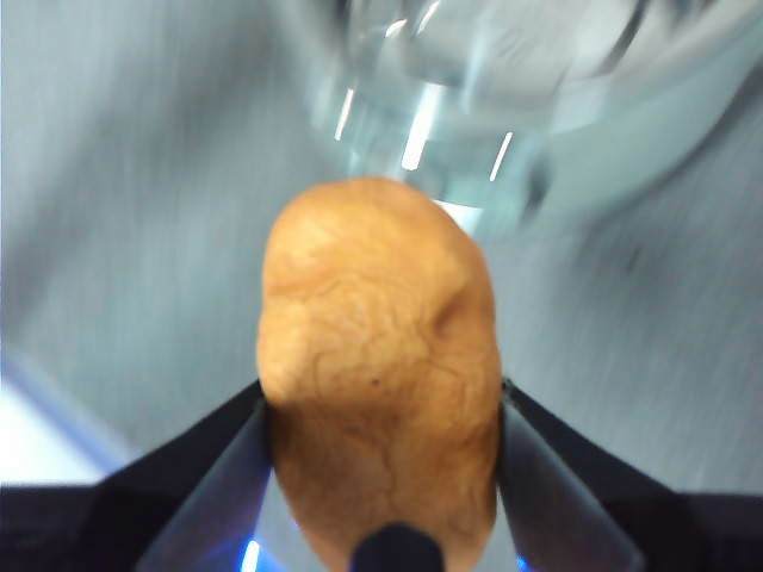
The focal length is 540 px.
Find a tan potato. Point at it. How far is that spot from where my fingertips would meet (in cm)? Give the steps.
Where the fingertips would meet: pixel (390, 388), depth ≈ 13.4 cm
Tan potato: pixel (377, 352), depth ≈ 9.6 cm
Ahead = object depth − fingertip depth = 9.6 − 13.4 = -3.8 cm
Right of the fingertips ≈ -0.2 cm
Down from the fingertips ≈ -1.4 cm
Total distance = √(ahead² + right² + down²) = √((-3.8)² + (-0.2)² + (-1.4)²) = 4.1 cm
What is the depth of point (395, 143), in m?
0.23
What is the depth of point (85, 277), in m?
0.39
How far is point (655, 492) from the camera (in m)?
0.08
